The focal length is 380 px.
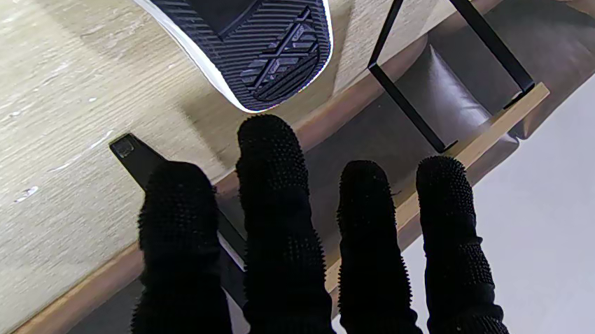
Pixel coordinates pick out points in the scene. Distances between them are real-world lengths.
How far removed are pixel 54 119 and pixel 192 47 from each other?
117mm

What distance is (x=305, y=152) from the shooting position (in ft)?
1.709

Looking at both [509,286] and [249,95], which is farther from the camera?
[509,286]

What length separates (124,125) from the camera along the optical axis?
26.7 centimetres

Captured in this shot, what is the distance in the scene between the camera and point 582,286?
1.542 feet

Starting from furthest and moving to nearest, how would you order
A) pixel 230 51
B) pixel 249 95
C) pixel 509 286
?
pixel 509 286, pixel 249 95, pixel 230 51

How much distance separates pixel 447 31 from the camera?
556 millimetres

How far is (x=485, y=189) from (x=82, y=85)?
1.573ft

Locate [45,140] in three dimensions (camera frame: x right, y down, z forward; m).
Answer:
(-0.132, -0.014, 0.230)

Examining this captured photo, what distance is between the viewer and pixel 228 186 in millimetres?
496

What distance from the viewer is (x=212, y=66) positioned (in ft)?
0.512

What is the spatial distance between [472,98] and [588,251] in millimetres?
278

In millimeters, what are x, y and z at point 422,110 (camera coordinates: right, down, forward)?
(179, -82, 529)

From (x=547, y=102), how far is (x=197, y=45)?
1.869ft

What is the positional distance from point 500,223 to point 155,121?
1.467 ft

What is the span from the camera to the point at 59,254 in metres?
0.374

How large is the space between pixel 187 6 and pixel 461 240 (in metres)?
0.108

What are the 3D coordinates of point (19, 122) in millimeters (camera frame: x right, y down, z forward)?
(-130, -21, 207)

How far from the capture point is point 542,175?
50.8 centimetres

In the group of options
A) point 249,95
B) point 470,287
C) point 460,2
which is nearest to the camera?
point 470,287

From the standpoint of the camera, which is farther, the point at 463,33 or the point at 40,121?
the point at 463,33

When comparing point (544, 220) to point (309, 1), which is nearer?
point (309, 1)

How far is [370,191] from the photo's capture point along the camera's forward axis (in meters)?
0.117
